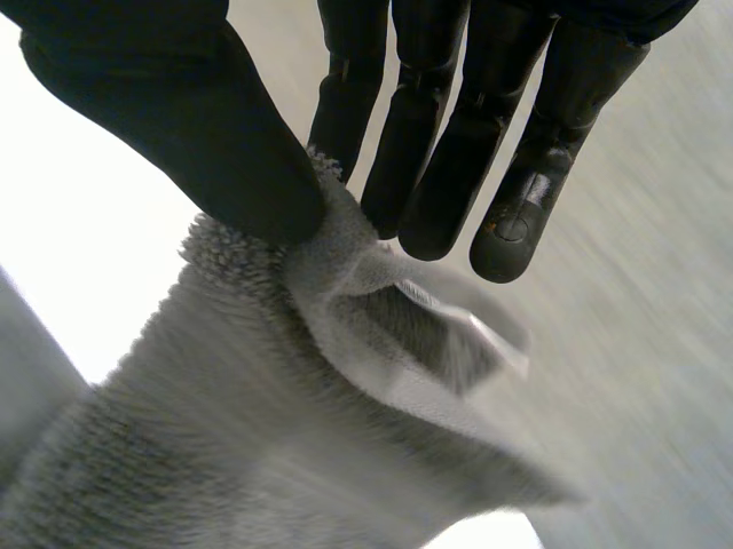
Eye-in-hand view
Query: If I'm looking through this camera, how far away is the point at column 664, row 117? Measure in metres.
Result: Depth: 0.526 m.
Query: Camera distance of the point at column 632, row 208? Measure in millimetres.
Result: Close to 549 mm.
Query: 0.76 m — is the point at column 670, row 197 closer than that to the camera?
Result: yes
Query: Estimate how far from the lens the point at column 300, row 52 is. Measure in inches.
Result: The camera is 25.1 in from the point at column 300, row 52.
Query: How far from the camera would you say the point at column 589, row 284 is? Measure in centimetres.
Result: Roughly 57.7 cm.
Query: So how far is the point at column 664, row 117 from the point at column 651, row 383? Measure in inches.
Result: Best guess: 13.0 in.
